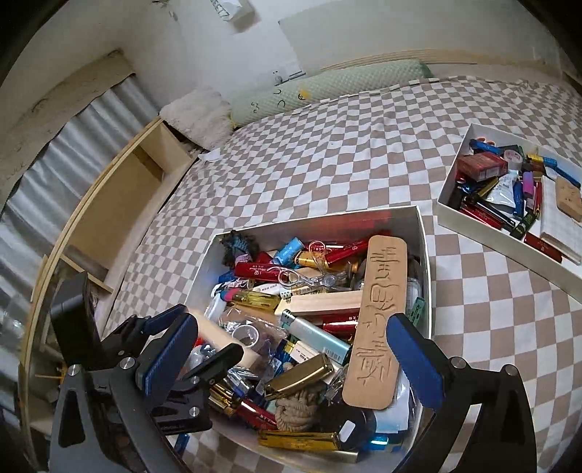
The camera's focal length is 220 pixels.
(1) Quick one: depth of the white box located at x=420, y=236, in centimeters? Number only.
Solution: 19.9
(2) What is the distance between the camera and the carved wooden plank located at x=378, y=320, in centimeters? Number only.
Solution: 16.9
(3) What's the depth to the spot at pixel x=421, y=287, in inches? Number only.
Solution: 7.5
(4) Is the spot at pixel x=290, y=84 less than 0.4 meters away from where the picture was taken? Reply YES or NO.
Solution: NO.
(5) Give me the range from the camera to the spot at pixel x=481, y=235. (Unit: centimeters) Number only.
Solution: 21.6
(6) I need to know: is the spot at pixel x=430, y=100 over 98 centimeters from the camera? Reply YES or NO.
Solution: NO.
